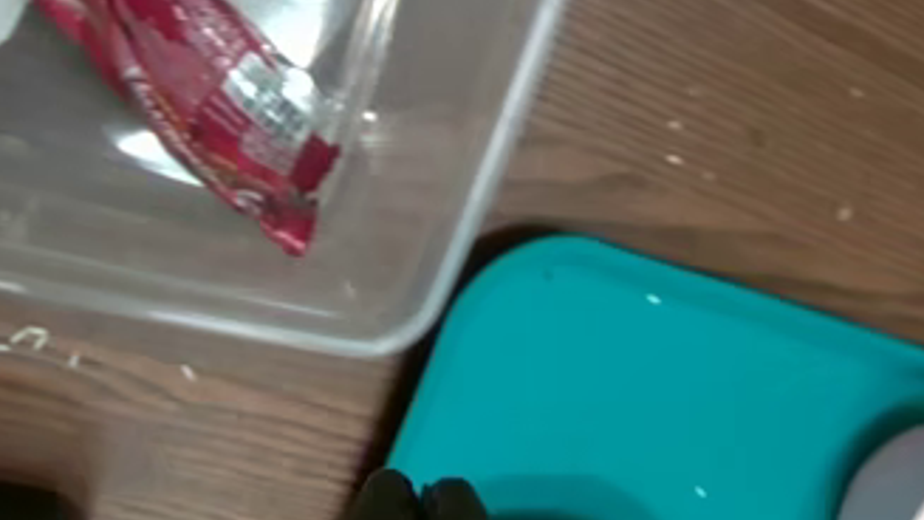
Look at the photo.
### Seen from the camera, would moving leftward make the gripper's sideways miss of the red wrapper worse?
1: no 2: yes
1: no

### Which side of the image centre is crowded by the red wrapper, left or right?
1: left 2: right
1: left

